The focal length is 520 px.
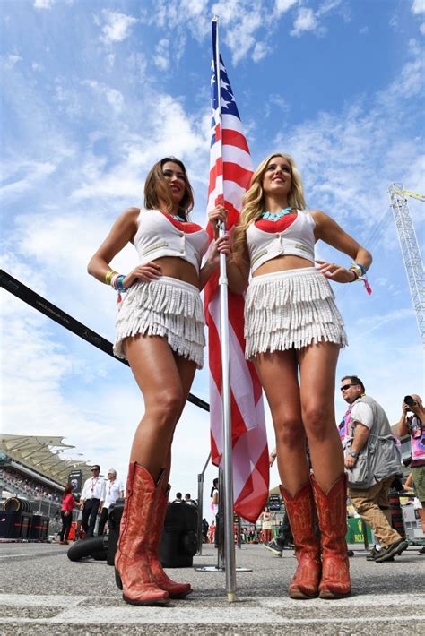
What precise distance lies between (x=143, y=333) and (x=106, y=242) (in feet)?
1.89

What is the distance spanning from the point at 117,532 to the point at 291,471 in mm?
1728

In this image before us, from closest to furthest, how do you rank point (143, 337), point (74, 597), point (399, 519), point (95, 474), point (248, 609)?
1. point (248, 609)
2. point (74, 597)
3. point (143, 337)
4. point (399, 519)
5. point (95, 474)

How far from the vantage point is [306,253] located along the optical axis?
2400mm

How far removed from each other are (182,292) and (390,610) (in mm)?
1373

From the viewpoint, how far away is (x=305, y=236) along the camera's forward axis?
2.43 m

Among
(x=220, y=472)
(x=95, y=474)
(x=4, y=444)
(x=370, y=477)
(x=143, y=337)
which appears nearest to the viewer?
(x=143, y=337)

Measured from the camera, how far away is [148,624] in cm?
113

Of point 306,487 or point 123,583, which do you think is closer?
point 123,583

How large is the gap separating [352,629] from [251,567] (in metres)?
3.25

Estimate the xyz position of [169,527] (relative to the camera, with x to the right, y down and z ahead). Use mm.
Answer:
(-331, 1591, 3932)

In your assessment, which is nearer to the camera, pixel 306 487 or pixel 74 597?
pixel 74 597

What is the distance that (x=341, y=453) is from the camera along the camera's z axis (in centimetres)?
208

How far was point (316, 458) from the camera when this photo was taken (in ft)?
6.68

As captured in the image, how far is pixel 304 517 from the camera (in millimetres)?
2051

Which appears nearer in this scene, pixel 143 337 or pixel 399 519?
pixel 143 337

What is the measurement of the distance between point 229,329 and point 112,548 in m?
1.72

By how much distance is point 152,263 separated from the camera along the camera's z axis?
2.22 metres

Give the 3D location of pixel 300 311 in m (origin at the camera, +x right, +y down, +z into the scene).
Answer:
(0.38, -0.03, 2.24)

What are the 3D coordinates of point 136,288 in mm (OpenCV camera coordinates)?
(-327, -126, 2230)

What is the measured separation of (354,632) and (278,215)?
6.03ft

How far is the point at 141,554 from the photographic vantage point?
5.74 ft

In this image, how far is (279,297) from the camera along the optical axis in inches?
89.3
